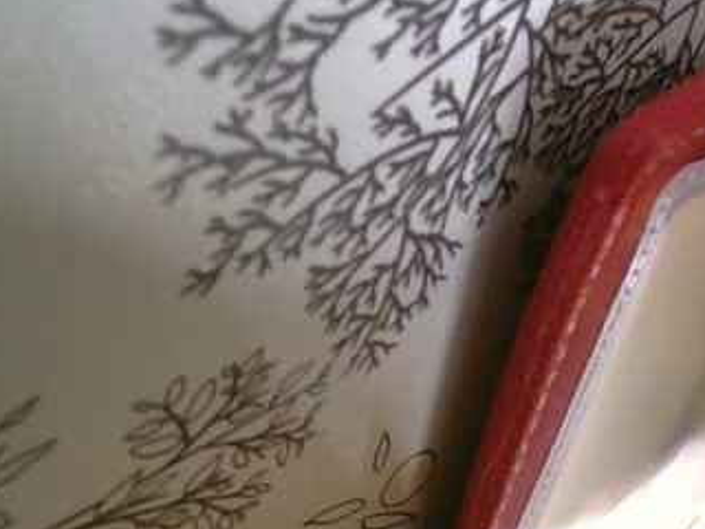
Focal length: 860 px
Camera distance of pixel <620, 150>? (in centimetres) Leave out the unit.
Answer: 6.4
Depth estimate for pixel <699, 164>, please. (in centimetres) Leave out the unit.
Answer: 6.9
How far apart are pixel <556, 159> and pixel <620, 150> in real space, point to point? (in centimetres) Leave out the unit.
Answer: 0.7
